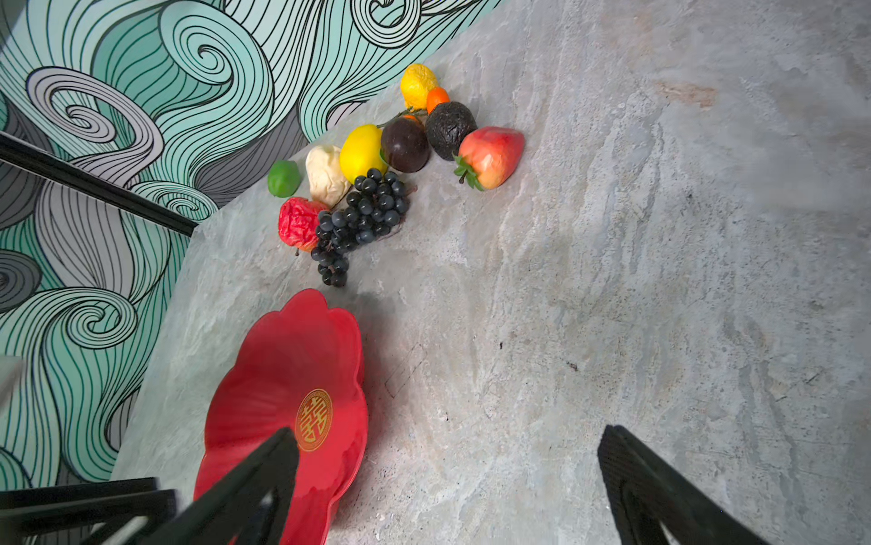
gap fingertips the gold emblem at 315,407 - 12.0 inches.
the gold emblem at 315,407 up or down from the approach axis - Down.
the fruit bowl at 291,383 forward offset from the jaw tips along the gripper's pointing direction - 8.2 inches.
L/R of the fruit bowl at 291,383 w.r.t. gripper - Left.
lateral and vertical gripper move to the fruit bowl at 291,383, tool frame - Left: 7.3 inches, down: 7.5 inches.
